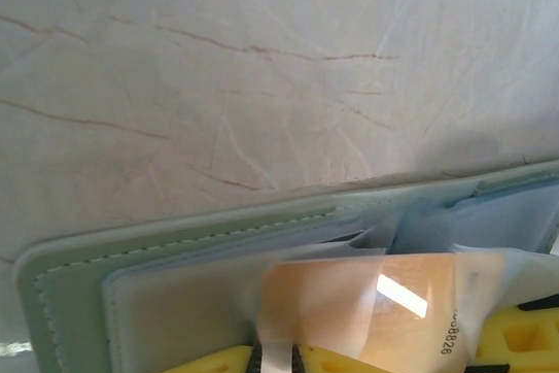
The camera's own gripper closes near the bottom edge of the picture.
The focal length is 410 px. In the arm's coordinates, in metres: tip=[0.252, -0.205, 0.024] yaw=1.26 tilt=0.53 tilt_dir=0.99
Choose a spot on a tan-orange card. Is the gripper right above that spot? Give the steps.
Tan-orange card: at (340, 295)
Going straight down, the gripper lands at: (274, 364)
Error right in the picture ≈ 0.016 m
Error up in the picture ≈ 0.017 m
Picture right, in the arm's axes = (cos(yaw), sin(yaw)) = (cos(1.26), sin(1.26)) = (0.306, 0.952)
Picture up, in the arm's axes = (-sin(yaw), cos(yaw)) = (-0.952, 0.306)
Move = error right · picture right + error up · picture up = 0.016 · (0.306, 0.952) + 0.017 · (-0.952, 0.306) = (-0.011, 0.020) m
Target = tip + move = (0.252, -0.205) + (-0.011, 0.020) = (0.241, -0.185) m
Length of the move = √((-0.011)² + 0.020²) = 0.023 m
Lined up (within 0.02 m)? 0.023 ≥ 0.02, so no
